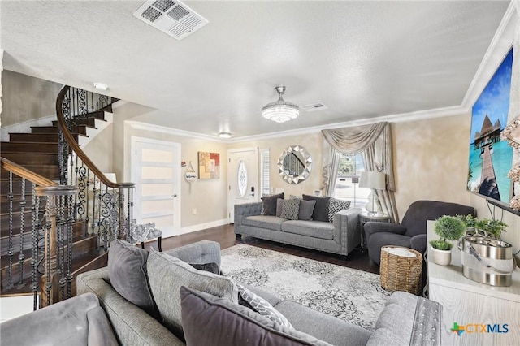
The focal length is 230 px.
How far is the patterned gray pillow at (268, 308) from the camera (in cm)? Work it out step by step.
Edges: (238, 292), (293, 327)
Actual span ≈ 28.6 cm
Span in pixels = √((293 − 238)² + (327 − 292)²) = 65 px
Distance = focal length × actual span ÷ span in pixels = 230 × 28.6 ÷ 65 = 101.2 cm
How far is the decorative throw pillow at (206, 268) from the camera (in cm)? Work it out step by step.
Edges: (189, 264), (219, 271)
Actual span ≈ 20.6 cm
Span in pixels = √((219 − 189)² + (271 − 264)²) = 31 px
Distance = focal length × actual span ÷ span in pixels = 230 × 20.6 ÷ 31 = 152.8 cm
